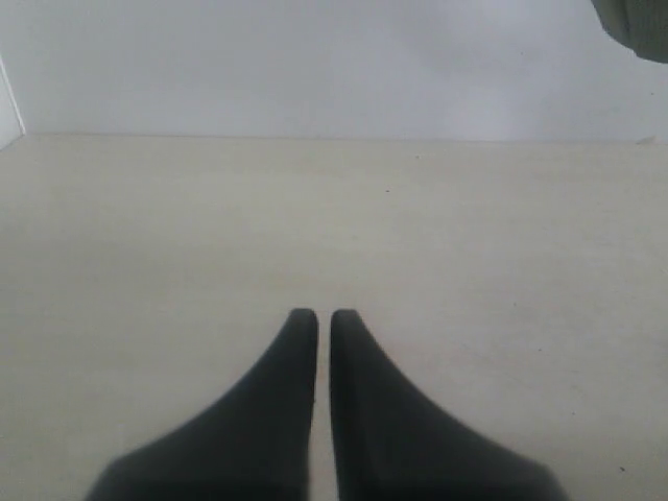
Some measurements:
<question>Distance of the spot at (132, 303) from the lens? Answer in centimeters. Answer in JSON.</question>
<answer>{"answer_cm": 41.4}</answer>
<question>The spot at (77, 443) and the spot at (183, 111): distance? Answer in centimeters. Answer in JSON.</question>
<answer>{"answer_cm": 47.0}</answer>
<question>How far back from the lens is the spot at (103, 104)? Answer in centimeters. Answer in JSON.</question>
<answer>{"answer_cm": 68.3}</answer>
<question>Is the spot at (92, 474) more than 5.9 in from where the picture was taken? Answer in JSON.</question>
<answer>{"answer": true}</answer>
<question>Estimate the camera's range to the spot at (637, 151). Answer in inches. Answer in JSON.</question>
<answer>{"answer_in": 25.9}</answer>
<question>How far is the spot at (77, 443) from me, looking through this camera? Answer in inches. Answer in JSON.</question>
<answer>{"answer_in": 12.1}</answer>
